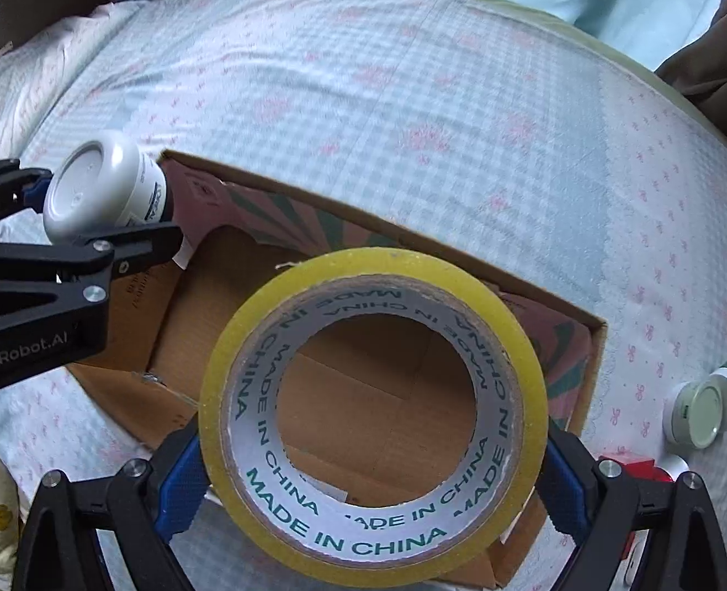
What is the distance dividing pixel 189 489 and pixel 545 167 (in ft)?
1.181

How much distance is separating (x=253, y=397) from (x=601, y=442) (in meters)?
0.294

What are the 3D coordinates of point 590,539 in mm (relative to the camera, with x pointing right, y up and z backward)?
(45, -49, -43)

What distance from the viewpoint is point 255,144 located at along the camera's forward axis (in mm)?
312

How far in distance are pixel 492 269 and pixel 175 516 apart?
0.170 m

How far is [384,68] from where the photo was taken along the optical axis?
1.071 feet

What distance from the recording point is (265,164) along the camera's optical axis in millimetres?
304

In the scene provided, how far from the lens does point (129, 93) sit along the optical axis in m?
0.367

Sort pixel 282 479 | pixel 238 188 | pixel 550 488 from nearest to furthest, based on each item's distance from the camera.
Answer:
1. pixel 550 488
2. pixel 282 479
3. pixel 238 188

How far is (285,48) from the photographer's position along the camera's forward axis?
1.151 feet

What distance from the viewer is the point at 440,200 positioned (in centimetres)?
28.2

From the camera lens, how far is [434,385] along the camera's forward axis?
24.4 centimetres

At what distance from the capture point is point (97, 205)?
0.098 m

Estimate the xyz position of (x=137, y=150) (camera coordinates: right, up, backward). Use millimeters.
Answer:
(-93, 60, -107)

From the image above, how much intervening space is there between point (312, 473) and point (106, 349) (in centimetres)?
17.9

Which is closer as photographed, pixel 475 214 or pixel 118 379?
pixel 118 379

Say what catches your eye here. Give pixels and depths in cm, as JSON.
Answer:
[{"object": "yellow tape roll", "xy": [370, 416], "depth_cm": 24.4}, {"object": "box", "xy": [370, 367], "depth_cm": 25.1}]
